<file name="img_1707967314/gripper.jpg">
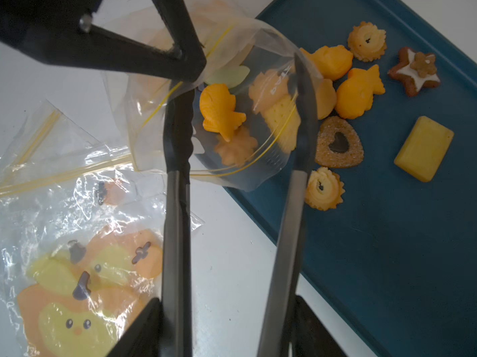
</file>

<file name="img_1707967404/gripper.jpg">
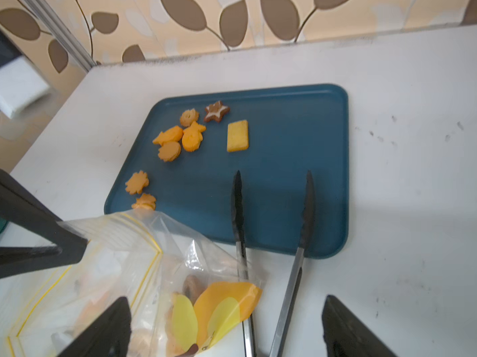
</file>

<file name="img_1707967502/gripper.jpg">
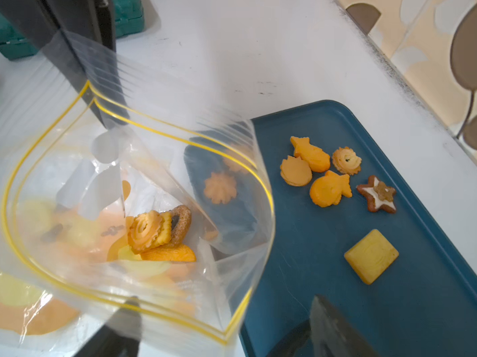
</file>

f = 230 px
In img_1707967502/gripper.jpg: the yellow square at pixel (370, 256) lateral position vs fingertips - 16.4 centimetres to the right
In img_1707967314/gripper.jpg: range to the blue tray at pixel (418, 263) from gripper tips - 22.8 centimetres
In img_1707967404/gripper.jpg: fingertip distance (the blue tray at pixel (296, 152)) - 28.5 centimetres
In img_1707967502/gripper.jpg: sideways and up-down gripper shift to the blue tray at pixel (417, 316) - 20.6 centimetres to the right; 13.7 centimetres down
